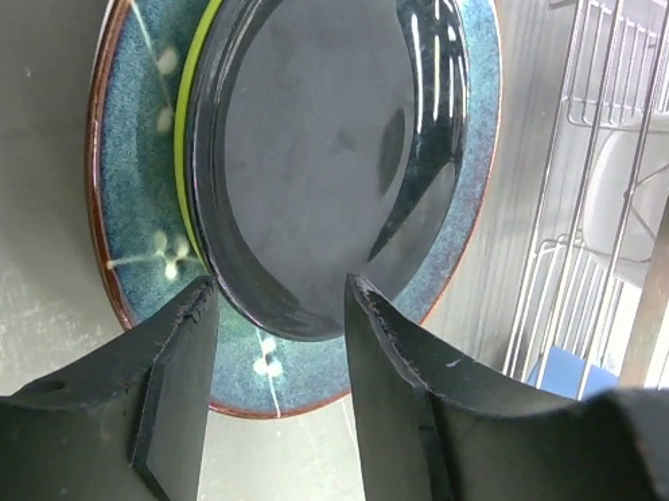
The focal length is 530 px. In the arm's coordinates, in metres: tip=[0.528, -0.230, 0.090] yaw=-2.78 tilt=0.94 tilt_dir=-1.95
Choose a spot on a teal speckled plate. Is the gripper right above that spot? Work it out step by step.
Teal speckled plate: at (133, 206)
Where the gripper would land: (233, 270)
Error right in the image: about -0.028 m
Error up in the image: about 0.022 m
Image right, in the arm's axes = (cos(yaw), sin(yaw)) = (cos(-2.78), sin(-2.78)) = (-0.935, -0.354)
Image up, in the arm's axes = (-sin(yaw), cos(yaw)) = (0.354, -0.935)
Move = error right * image right + error up * image up = -0.028 * (-0.935, -0.354) + 0.022 * (0.354, -0.935) = (0.034, -0.011) m
Goal = tip + move = (0.528, -0.230) + (0.034, -0.011) = (0.562, -0.241) m
Distance to move = sqrt(0.034^2 + (-0.011)^2) = 0.036 m
Lined up (within 0.02 m)? 0.036 >= 0.02, so no
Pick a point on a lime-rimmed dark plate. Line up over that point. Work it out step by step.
Lime-rimmed dark plate: at (331, 125)
Where the gripper would land: (233, 270)
Error right in the image: about 0.053 m
Error up in the image: about 0.042 m
Image right, in the arm's axes = (cos(yaw), sin(yaw)) = (cos(-2.78), sin(-2.78)) = (-0.935, -0.354)
Image up, in the arm's axes = (-sin(yaw), cos(yaw)) = (0.354, -0.935)
Move = error right * image right + error up * image up = 0.053 * (-0.935, -0.354) + 0.042 * (0.354, -0.935) = (-0.035, -0.058) m
Goal = tip + move = (0.528, -0.230) + (-0.035, -0.058) = (0.493, -0.288) m
Distance to move = sqrt((-0.035)^2 + (-0.058)^2) = 0.068 m
Already lined up (within 0.02 m)? 0.068 >= 0.02, so no
